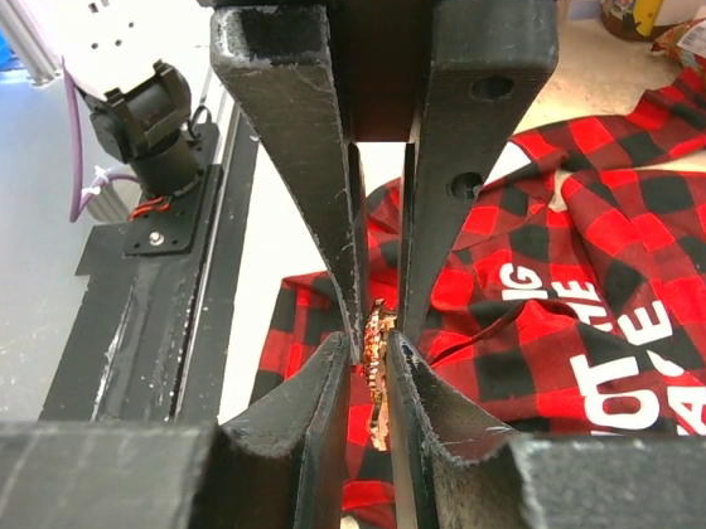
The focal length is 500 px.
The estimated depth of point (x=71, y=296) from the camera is 48.4 centimeters.
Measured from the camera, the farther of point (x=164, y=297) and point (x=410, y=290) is point (x=164, y=297).
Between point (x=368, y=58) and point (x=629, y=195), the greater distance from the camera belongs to point (x=629, y=195).
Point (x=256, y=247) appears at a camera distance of 50.0 centimeters.
